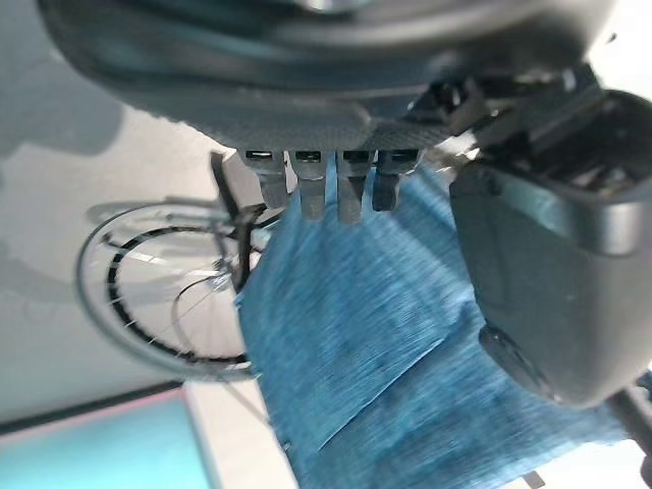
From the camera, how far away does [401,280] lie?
31.1 cm

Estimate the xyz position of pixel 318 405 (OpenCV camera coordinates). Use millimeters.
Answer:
(-29, 193, 399)

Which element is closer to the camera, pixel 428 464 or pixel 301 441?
pixel 428 464

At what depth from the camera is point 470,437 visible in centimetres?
24.7

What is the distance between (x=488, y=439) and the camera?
237 millimetres

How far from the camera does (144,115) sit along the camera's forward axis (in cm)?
50.3

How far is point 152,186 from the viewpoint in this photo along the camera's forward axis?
0.588 m

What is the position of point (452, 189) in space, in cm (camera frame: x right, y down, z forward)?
(2.5, -1.5, 6.8)

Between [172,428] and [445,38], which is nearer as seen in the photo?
[445,38]

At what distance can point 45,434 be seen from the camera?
102.6 centimetres

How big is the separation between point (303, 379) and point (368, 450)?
0.134m

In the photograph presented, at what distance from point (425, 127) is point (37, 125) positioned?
0.617 meters

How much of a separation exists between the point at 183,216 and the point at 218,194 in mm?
87

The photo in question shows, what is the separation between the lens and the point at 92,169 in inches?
20.51

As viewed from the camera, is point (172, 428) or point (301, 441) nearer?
point (301, 441)

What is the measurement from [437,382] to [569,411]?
0.311 ft

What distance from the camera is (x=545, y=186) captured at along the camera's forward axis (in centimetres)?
4.9
